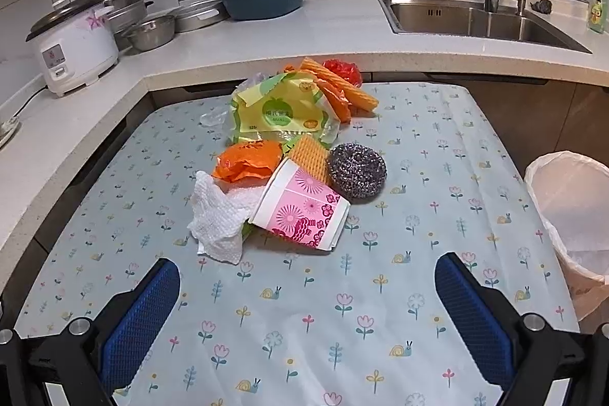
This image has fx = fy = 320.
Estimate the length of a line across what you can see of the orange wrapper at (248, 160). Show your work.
Real span ≈ 7.3 cm
Edge pixels: (217, 164), (281, 157)
Span in the image = √((281 - 217)² + (164 - 157)²) = 64 px
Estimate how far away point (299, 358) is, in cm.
23.7
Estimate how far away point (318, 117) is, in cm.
44.5
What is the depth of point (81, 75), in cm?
64.8
